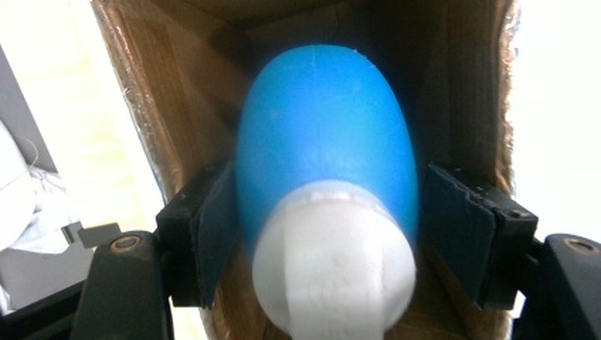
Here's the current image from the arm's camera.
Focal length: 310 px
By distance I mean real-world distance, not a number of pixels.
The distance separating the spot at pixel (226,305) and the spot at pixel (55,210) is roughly 1.210 meters.
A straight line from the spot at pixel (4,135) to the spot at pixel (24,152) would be 0.069 meters long.
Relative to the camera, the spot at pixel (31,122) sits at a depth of 0.972 meters.
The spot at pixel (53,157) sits 0.291 meters from the camera.
